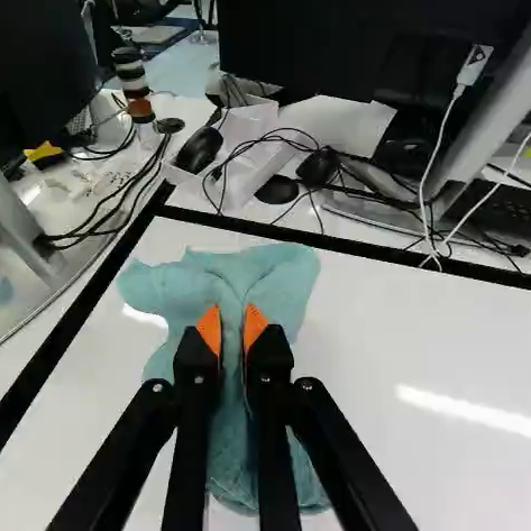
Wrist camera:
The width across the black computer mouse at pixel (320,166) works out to 2.2 inches.
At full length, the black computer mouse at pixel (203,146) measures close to 3.7 inches.
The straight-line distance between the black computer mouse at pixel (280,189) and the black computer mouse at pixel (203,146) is 6.1 inches.
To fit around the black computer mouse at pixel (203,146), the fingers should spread 2.3 inches.
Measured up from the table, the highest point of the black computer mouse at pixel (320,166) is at 1.3 inches.
